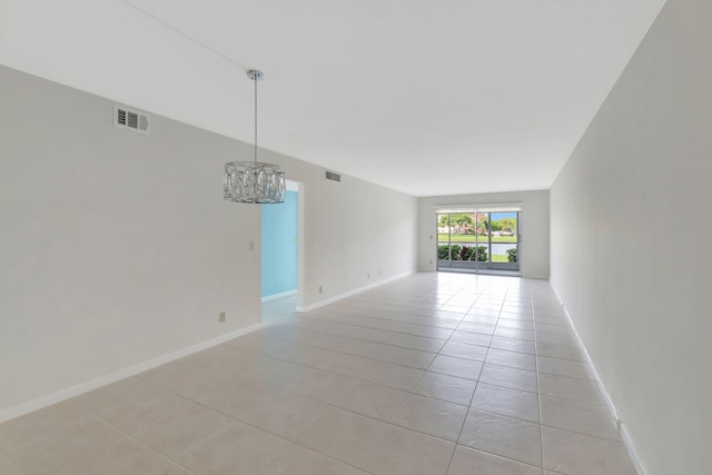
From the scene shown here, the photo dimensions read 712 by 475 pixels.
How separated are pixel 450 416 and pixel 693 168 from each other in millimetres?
1951

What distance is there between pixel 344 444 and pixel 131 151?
3.02 metres

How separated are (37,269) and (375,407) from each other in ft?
8.92

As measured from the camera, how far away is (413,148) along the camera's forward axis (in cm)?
427

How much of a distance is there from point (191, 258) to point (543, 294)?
6429 millimetres

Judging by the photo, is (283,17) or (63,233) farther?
(63,233)

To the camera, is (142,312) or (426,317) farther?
(426,317)

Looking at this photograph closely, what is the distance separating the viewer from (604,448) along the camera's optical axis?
73.4 inches

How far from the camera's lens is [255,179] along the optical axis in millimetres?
2273

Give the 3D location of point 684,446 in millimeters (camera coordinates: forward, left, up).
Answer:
(1252, -1319, -839)

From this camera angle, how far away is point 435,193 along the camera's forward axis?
30.2 feet

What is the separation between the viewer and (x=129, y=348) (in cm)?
286

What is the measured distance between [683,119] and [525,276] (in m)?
8.29

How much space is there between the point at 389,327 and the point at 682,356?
3184 millimetres

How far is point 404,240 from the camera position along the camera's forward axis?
9.21 metres

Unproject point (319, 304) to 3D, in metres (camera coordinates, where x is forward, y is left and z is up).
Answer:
(5.41, 0.63, -1.16)

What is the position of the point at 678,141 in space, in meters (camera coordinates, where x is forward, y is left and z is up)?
(1.34, -1.38, 0.41)

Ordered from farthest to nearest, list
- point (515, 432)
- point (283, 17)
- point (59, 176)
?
1. point (59, 176)
2. point (515, 432)
3. point (283, 17)

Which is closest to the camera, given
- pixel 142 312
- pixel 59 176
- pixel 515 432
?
pixel 515 432

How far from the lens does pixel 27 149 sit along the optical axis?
7.45ft

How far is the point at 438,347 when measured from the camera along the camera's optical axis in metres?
3.50

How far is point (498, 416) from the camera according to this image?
2211 mm

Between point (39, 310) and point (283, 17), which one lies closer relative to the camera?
point (283, 17)
